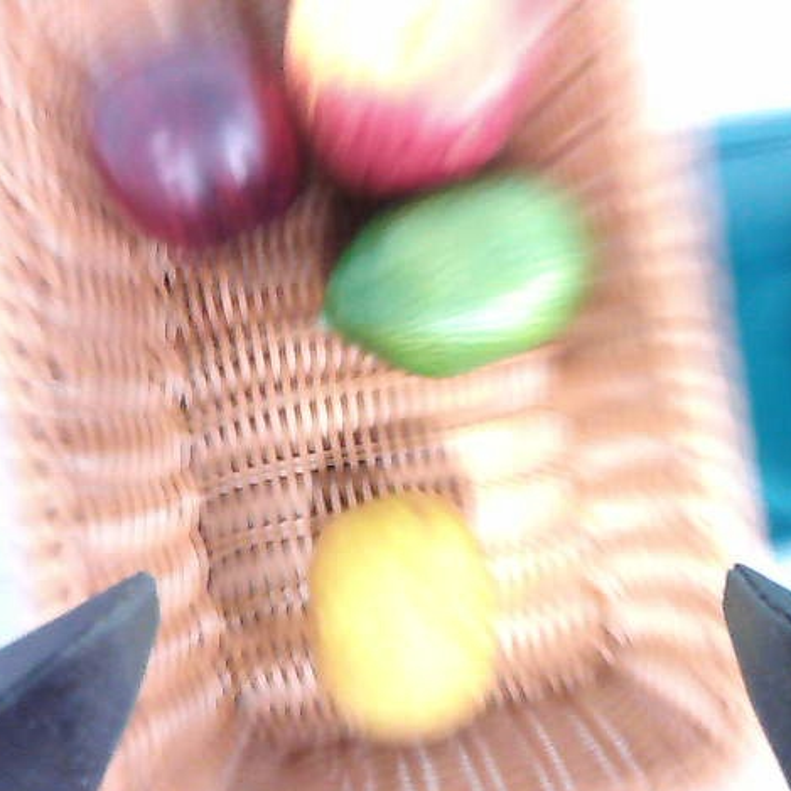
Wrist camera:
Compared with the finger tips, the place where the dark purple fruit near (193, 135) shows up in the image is higher.
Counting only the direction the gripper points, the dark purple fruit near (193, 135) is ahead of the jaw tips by 0.114 m.
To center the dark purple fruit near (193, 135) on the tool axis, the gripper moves 0.069 m left and 0.067 m up.
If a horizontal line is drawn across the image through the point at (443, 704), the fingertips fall above it.
